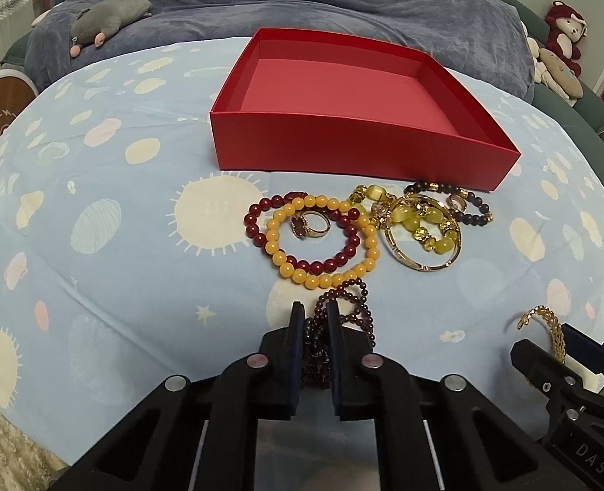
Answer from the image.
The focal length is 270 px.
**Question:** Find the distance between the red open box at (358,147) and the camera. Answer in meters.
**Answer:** 0.168m

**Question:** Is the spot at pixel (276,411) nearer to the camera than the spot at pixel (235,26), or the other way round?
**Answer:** the spot at pixel (276,411)

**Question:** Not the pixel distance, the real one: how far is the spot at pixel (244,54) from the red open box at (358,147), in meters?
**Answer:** 0.158m

